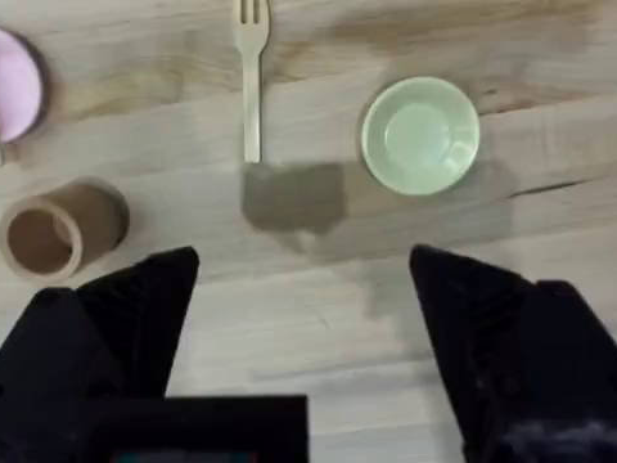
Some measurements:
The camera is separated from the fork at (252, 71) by 31.8 cm.
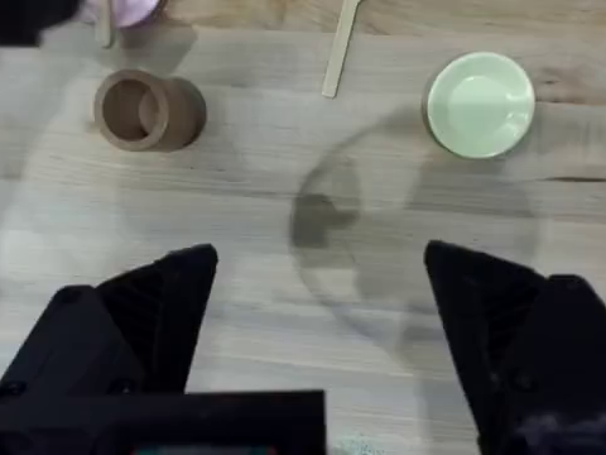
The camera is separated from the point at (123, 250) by 41.7 cm.
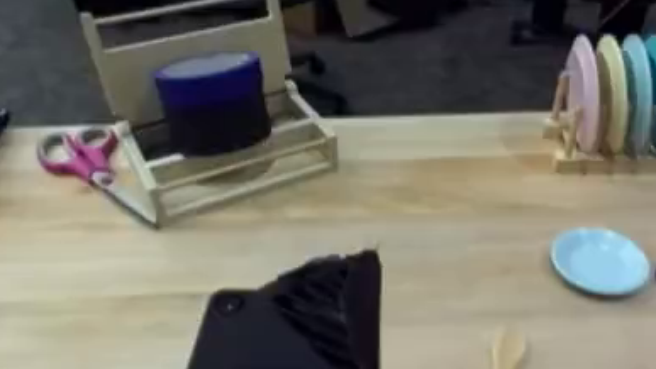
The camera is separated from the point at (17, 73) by 290.4 cm.
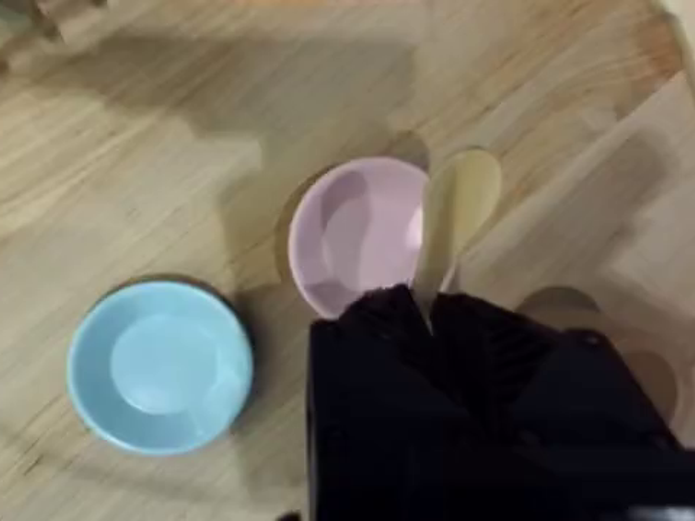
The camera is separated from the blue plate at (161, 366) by 23.0 cm.
